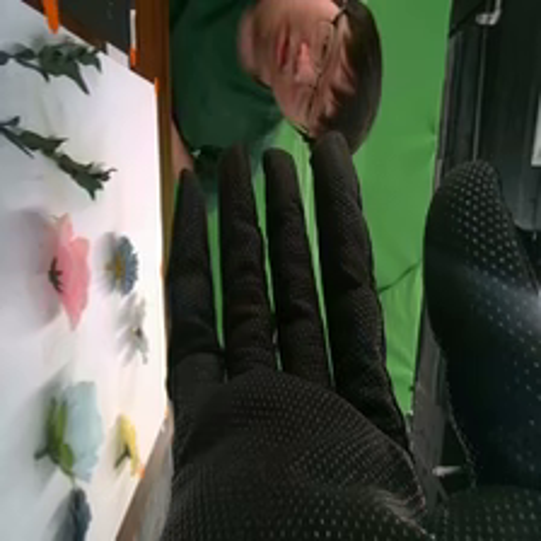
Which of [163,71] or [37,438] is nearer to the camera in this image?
[37,438]

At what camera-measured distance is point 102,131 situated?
262 mm

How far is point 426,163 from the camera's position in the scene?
1.168 metres

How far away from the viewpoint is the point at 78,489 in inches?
9.33

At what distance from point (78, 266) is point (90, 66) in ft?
0.365

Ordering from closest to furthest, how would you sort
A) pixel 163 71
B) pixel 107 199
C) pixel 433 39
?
pixel 107 199 → pixel 163 71 → pixel 433 39

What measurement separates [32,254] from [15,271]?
0.013 m

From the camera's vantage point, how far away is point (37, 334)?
194mm

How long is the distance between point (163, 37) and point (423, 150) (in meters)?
1.115

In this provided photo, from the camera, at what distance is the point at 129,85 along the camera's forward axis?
1.013ft

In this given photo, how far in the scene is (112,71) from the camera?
0.277 m

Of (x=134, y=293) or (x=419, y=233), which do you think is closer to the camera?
(x=134, y=293)

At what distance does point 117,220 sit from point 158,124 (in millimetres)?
132

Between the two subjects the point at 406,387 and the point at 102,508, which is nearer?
the point at 102,508

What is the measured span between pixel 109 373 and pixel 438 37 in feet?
4.475

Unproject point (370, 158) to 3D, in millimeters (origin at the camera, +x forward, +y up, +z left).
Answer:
(1184, 270, -425)

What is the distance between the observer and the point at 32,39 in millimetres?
186

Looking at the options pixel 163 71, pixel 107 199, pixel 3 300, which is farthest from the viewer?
pixel 163 71

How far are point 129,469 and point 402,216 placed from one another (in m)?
1.185

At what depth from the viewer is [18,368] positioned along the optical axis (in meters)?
0.180

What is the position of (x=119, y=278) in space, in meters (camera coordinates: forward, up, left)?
(0.282, -0.006, 0.160)

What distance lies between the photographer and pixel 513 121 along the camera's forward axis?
5.235ft

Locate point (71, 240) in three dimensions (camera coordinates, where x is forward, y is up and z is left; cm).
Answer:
(20.2, 1.2, 15.0)
